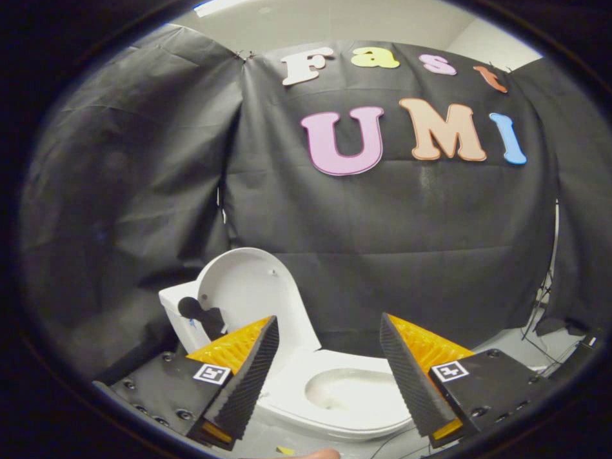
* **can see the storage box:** No
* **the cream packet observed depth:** Cream packet not found
* **the surface at column 398, row 155 z distance from camera:** 64.1 centimetres
* **lens-to-surface at column 192, row 170 distance:** 66.0 centimetres
* **est. distance the white tank @ column 177, row 307 to the surface at column 333, row 145:** 72.5 centimetres
